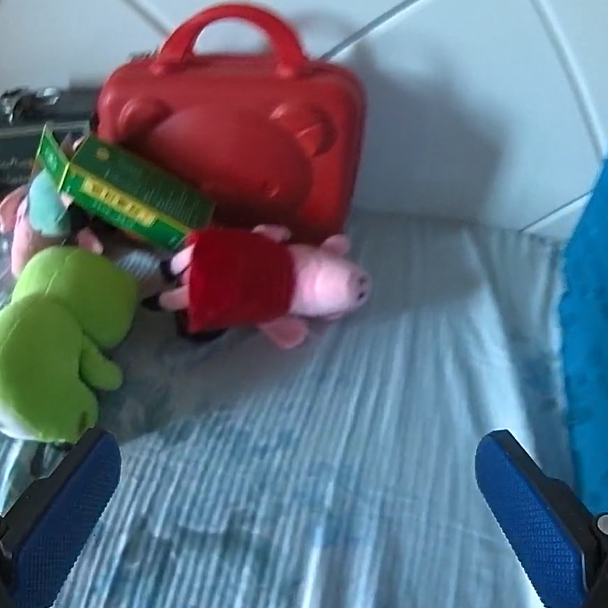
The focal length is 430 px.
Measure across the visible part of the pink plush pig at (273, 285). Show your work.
Actual size ≈ 20.0 cm
Edges: (163, 270), (366, 299)
Size in the image = √((366 - 163)² + (299 - 270)²) = 205 px
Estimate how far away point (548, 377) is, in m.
0.440
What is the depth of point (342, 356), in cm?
44.3
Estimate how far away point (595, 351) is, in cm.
31.2
